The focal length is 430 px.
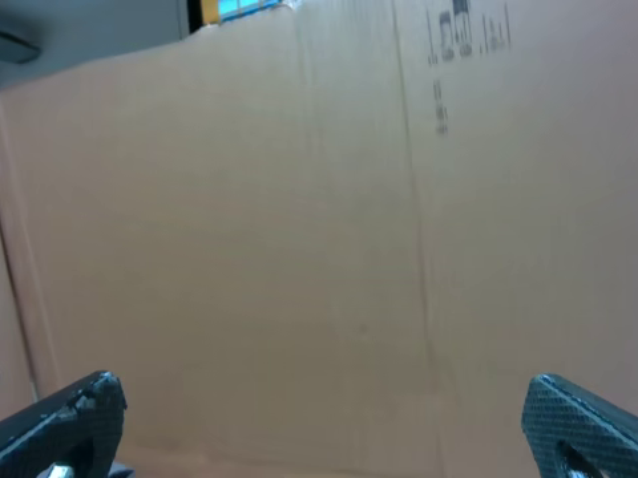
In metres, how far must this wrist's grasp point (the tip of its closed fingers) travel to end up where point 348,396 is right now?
0.647

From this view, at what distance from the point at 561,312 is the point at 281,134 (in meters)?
0.487

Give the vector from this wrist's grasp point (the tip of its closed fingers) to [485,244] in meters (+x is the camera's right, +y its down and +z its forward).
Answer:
(0.234, -0.026, 0.507)

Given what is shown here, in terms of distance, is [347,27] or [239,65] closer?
[347,27]

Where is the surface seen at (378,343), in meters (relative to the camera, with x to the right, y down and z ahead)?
(0.093, 0.163, 0.673)

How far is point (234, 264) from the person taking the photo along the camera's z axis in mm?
751

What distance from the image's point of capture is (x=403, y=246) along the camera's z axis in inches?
25.34

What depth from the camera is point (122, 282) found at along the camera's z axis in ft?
2.782

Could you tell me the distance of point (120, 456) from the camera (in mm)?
864

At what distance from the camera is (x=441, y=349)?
2.097 feet

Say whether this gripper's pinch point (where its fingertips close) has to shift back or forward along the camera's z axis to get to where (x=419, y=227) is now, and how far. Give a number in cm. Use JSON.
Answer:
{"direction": "forward", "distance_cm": 53.7}

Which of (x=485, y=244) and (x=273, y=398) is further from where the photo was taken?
(x=273, y=398)

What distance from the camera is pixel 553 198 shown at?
565 millimetres

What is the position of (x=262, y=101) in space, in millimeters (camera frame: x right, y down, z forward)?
(-91, -224, 700)

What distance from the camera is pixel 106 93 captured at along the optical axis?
32.00 inches

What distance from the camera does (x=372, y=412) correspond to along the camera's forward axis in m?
0.688

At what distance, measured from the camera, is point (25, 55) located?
3321 mm

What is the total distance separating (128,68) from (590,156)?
2.520 feet

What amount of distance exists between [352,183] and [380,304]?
7.51 inches

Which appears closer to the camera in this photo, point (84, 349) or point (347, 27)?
point (347, 27)

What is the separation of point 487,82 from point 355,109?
187 mm

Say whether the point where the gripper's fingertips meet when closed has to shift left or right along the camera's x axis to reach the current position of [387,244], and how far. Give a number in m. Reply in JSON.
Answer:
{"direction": "right", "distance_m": 0.103}

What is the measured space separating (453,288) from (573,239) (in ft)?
0.554

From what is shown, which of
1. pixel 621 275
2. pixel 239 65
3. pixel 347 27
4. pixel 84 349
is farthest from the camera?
pixel 84 349

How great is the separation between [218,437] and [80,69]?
75.0 centimetres

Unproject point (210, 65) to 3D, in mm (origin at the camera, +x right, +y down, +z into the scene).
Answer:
(-183, -293, 727)

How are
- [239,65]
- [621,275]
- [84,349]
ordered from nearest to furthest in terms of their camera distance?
[621,275] → [239,65] → [84,349]
